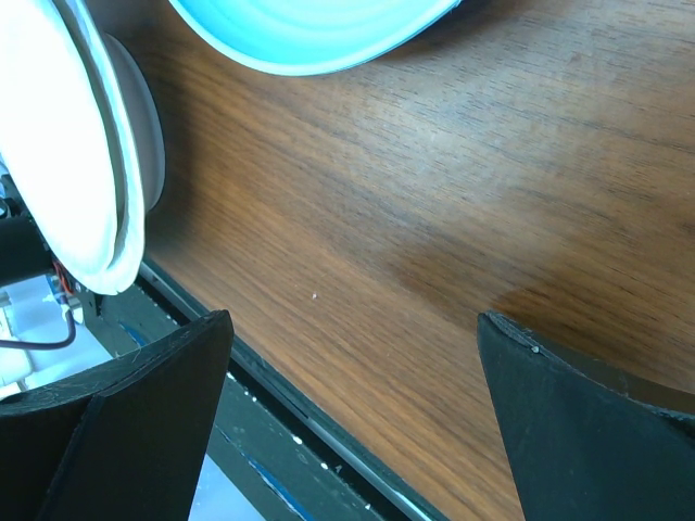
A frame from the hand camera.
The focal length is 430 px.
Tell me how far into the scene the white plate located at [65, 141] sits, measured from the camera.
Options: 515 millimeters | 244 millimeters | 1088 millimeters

244 millimeters

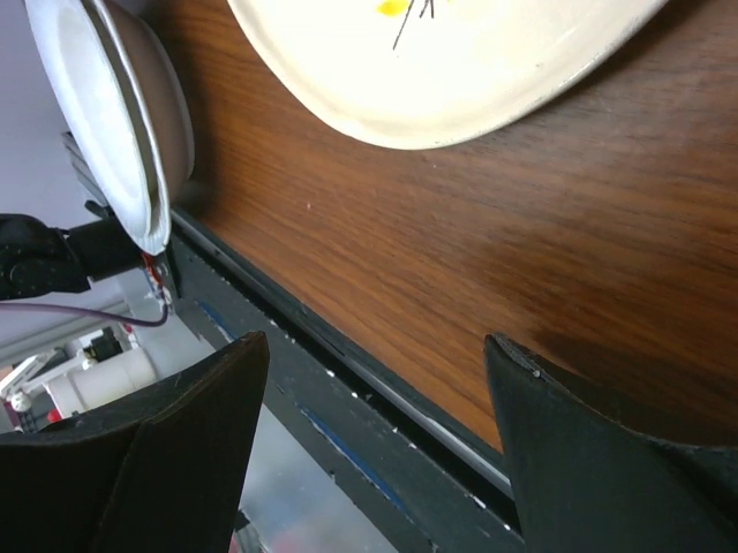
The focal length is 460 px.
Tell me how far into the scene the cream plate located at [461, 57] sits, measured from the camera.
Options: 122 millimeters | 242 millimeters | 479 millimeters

122 millimeters

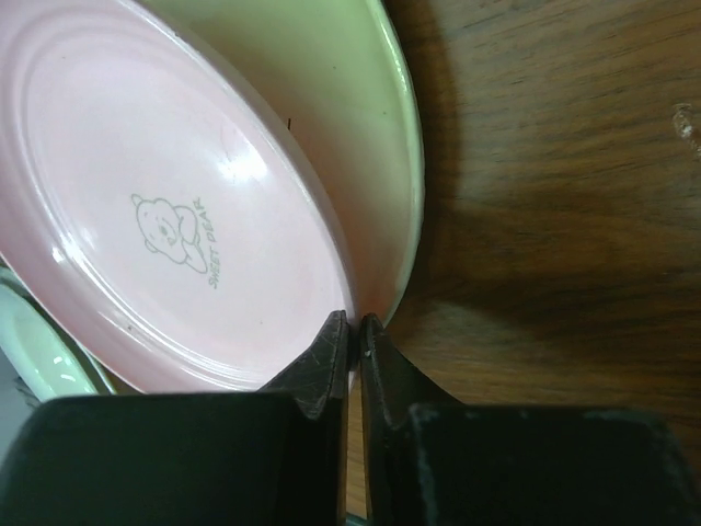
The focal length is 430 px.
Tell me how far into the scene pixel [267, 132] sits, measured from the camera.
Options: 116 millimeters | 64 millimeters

116 millimeters

